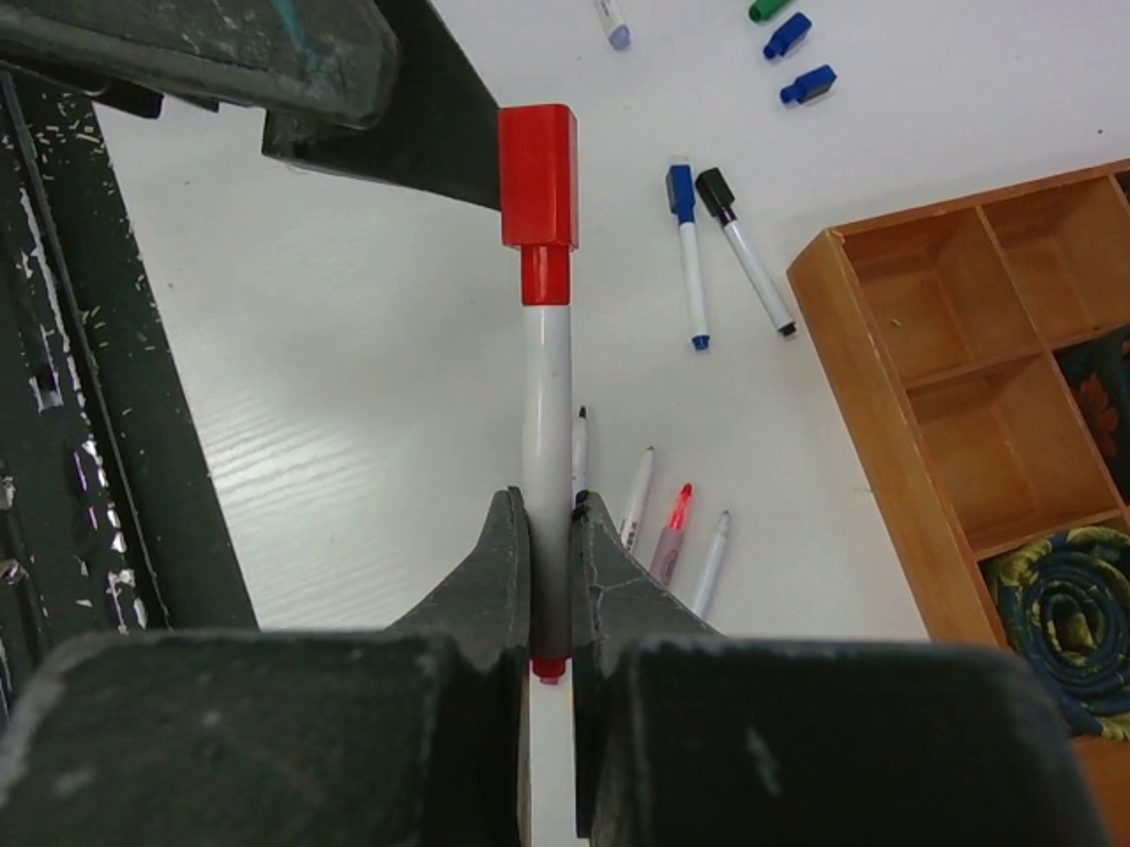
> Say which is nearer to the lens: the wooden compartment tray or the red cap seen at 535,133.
red cap
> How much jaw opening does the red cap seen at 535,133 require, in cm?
1.3
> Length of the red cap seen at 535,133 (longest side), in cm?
3.3
